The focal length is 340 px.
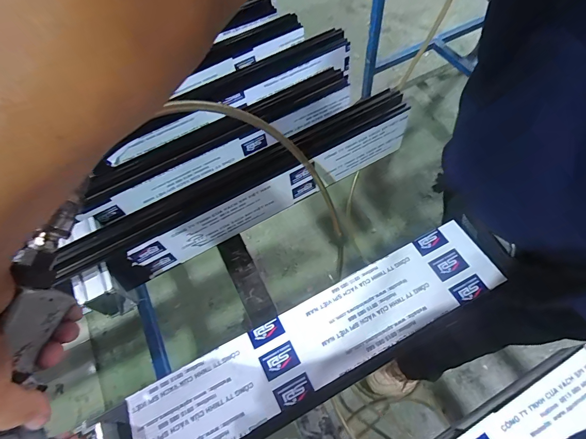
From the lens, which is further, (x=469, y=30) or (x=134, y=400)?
(x=469, y=30)

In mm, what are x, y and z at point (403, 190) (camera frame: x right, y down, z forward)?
(507, -134, 1563)

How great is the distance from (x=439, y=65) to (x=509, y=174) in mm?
1902

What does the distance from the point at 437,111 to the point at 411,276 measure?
1.666 m

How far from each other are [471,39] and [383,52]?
0.514 m

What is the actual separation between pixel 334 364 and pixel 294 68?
0.480 meters

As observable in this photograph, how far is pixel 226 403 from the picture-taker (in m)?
0.387

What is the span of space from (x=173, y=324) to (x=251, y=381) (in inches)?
43.56

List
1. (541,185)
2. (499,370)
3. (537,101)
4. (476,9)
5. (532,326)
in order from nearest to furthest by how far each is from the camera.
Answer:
(537,101)
(541,185)
(532,326)
(499,370)
(476,9)

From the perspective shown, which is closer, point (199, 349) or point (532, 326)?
point (532, 326)

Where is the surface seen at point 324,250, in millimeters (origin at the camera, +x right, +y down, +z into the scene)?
(138, 136, 1477)

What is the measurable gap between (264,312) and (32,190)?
1.172ft

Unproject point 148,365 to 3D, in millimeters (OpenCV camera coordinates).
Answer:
(-573, 581, 1347)

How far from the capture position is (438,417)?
1.090 meters

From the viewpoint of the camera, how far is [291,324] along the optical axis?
0.424 m

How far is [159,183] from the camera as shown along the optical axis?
0.511 metres

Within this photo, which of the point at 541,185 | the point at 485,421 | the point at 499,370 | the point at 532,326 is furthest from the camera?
the point at 499,370

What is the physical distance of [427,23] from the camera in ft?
7.366

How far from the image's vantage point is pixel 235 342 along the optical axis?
41.9 centimetres

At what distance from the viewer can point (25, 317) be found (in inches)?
9.19

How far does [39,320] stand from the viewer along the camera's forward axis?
0.244 meters

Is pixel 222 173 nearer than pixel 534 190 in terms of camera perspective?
No

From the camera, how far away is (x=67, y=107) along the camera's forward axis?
0.161 meters
